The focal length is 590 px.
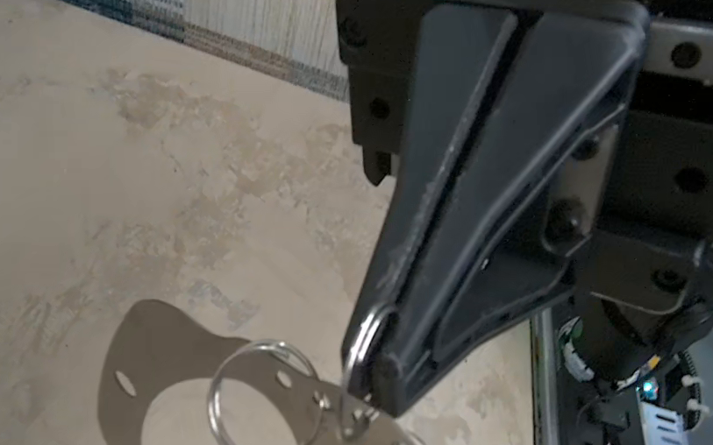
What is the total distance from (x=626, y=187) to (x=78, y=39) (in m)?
0.620

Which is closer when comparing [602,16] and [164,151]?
[602,16]

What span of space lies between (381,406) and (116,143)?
0.502 metres

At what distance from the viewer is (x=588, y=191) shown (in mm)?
138

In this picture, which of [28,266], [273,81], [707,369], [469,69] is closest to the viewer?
[469,69]

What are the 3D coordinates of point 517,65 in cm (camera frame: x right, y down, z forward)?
(3.2, -2.9, 12.3)

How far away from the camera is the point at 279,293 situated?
47.5 centimetres

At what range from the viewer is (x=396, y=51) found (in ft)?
0.499

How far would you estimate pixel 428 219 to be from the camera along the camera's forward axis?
11.2cm

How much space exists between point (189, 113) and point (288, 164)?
0.359ft

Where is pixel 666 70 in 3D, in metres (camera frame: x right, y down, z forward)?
(0.067, -0.030, 0.133)

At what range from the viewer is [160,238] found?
0.484 meters

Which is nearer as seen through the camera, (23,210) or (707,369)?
(23,210)

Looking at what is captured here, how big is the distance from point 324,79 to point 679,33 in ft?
1.960

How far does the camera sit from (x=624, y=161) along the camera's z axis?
0.146m

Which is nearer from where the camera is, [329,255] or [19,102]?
[329,255]

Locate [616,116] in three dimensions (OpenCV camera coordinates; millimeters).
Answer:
(53, -20, 125)

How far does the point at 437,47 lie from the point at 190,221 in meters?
0.407

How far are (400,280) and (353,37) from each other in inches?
2.91

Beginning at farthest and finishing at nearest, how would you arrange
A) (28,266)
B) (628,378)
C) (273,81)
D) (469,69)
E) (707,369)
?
(273,81) → (707,369) → (628,378) → (28,266) → (469,69)

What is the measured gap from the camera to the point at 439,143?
119 mm

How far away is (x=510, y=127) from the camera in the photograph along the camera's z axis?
0.117 meters

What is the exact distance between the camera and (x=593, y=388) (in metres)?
0.475
